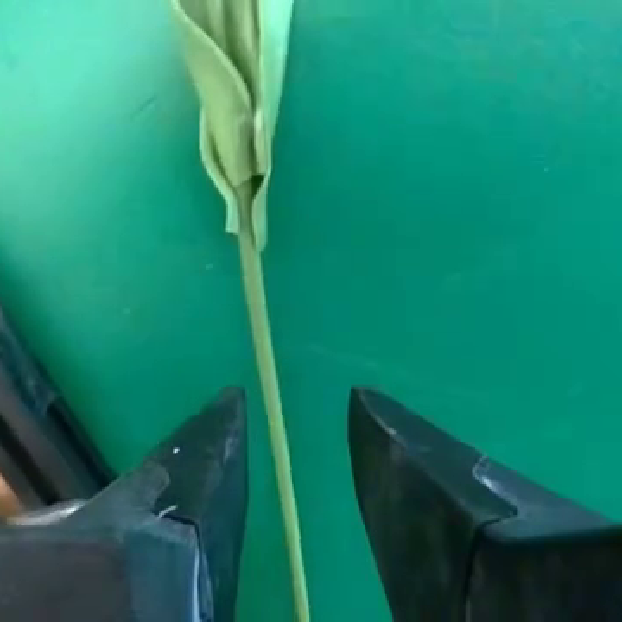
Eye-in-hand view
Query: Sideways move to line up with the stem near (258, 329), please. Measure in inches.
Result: Left by 0.3 inches.
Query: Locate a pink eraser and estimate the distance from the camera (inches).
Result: Can't see any pink eraser.
